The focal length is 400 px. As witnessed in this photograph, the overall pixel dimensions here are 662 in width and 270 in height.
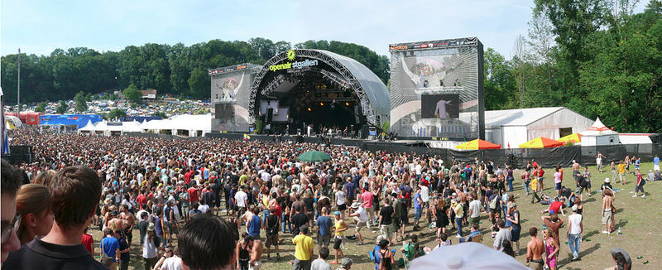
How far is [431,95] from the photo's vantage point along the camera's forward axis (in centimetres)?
3300

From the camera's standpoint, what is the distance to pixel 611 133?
81.7 ft

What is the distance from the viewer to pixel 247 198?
13047mm

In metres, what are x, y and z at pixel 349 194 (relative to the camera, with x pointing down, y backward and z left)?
(2.08, -14.14, -0.65)

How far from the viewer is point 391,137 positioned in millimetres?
34469

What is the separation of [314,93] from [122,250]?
39.6 m

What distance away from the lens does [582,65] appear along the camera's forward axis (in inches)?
1517

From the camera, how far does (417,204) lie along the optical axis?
12.8 metres

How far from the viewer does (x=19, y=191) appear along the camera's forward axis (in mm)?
2002

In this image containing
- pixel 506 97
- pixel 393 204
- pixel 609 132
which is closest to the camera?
pixel 393 204

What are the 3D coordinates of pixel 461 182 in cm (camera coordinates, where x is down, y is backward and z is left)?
(210, -1778, -576)

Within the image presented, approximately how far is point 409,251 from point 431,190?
8.29m

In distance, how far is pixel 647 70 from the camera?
110 feet

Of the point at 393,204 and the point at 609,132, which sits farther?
the point at 609,132

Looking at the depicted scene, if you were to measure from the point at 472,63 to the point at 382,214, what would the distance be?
2469 centimetres

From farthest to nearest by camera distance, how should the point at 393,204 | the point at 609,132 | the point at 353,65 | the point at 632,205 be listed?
1. the point at 353,65
2. the point at 609,132
3. the point at 632,205
4. the point at 393,204

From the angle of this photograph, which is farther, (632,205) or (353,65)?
(353,65)

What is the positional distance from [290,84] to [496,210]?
34.6 metres

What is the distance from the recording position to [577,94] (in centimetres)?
4247

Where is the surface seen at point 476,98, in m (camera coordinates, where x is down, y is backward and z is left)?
(-2.82, -31.48, -11.37)

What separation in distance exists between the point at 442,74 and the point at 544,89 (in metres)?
20.1

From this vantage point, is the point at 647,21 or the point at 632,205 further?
the point at 647,21

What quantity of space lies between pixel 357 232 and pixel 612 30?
3918cm
